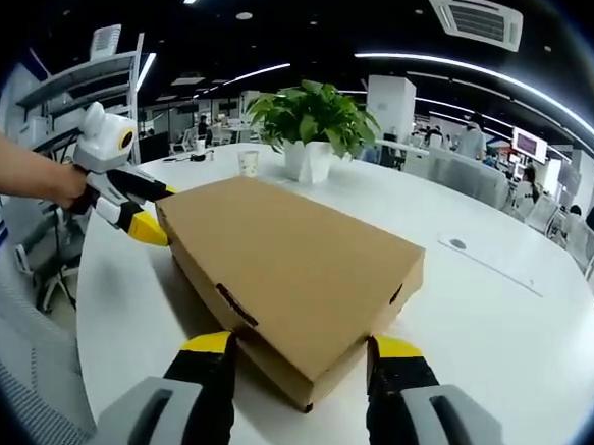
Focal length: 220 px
The distance between the lens and point x=482, y=196 is 0.735 m.
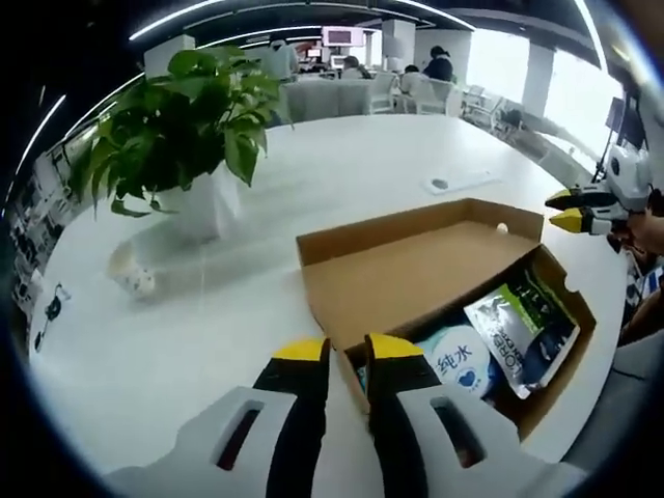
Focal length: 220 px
The distance between the lens and point x=503, y=122 is 3.000 m.
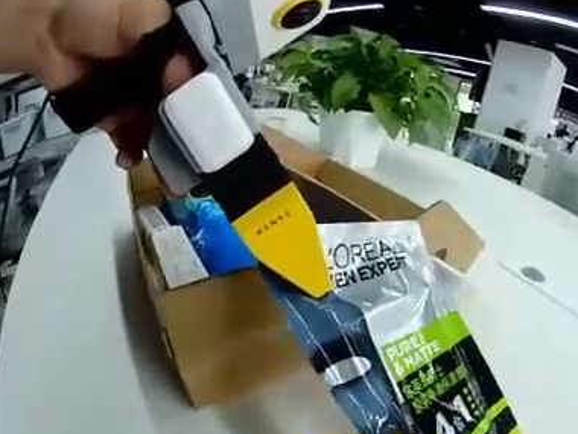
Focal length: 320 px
The distance between the lens and point x=546, y=34 is 3.092 m.
